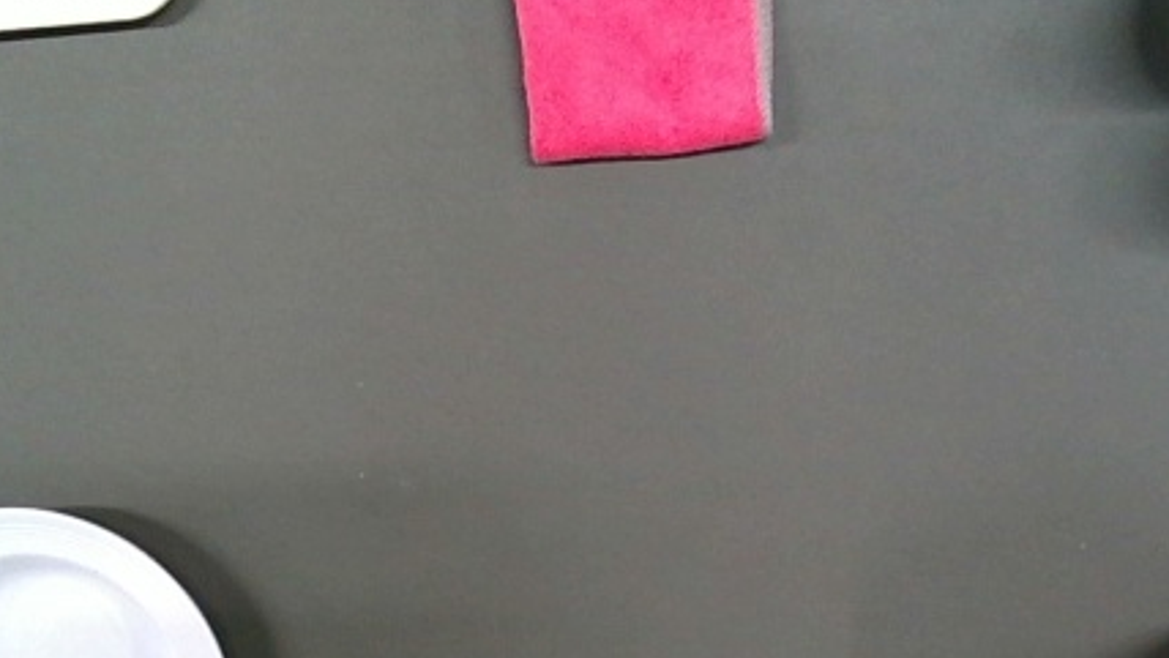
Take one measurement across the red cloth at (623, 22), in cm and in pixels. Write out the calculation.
Real size ~ 12.1 cm
Edge pixels: (521, 33), (768, 8)
Size in the image = sqrt((768 - 521)**2 + (33 - 8)**2) = 248 px
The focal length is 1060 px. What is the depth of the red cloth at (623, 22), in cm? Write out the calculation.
Distance = focal length * real size / size in the image = 1060 * 12.1 / 248 = 51.7 cm
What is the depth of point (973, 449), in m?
0.57
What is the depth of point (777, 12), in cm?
51.8
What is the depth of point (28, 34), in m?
0.54
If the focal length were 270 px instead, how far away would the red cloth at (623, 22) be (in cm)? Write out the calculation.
Distance = focal length * real size / size in the image = 270 * 12.1 / 248 = 13.2 cm
